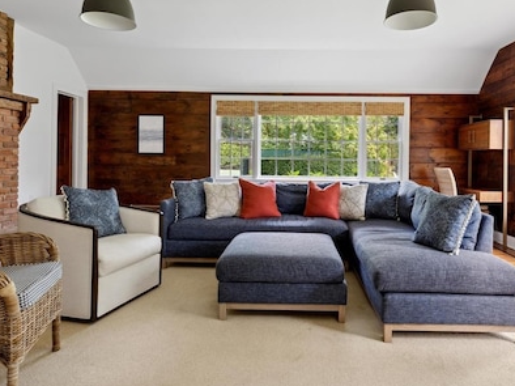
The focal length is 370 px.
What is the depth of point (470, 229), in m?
2.580
